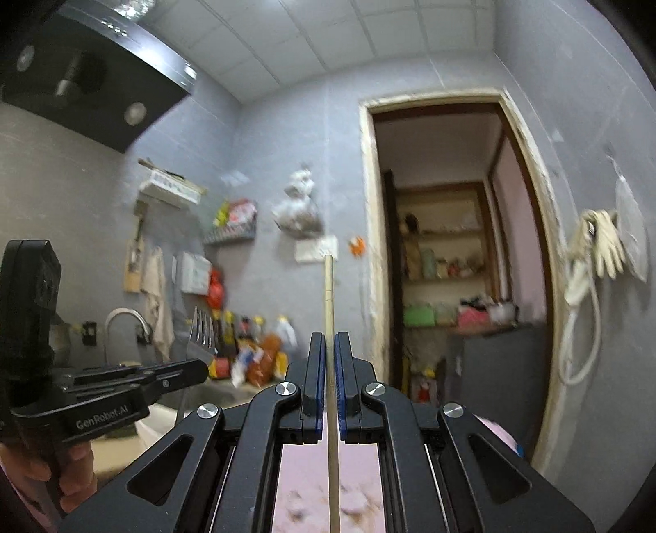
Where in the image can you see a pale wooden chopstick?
[329, 295]

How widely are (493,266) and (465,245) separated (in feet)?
1.11

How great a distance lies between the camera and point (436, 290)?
2.01 m

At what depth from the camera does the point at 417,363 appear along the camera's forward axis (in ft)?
6.39

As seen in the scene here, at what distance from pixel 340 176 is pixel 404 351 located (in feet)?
5.26

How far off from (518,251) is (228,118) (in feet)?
6.73

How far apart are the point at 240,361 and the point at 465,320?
155.0 centimetres

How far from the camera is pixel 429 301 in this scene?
201.3cm

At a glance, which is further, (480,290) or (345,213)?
(480,290)

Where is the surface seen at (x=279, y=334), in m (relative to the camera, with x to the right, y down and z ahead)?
(-0.170, 0.221, 0.894)

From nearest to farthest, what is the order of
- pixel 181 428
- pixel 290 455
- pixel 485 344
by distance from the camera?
pixel 181 428
pixel 290 455
pixel 485 344

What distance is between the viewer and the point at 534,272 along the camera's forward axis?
1.10 m

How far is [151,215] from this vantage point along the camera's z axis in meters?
0.82

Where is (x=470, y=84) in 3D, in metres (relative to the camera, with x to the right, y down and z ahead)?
(0.694, -0.906, 0.797)

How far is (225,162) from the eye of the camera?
122.9cm

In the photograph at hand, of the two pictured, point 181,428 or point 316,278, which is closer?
point 181,428

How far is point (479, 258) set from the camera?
6.214ft

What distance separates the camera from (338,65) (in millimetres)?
1067
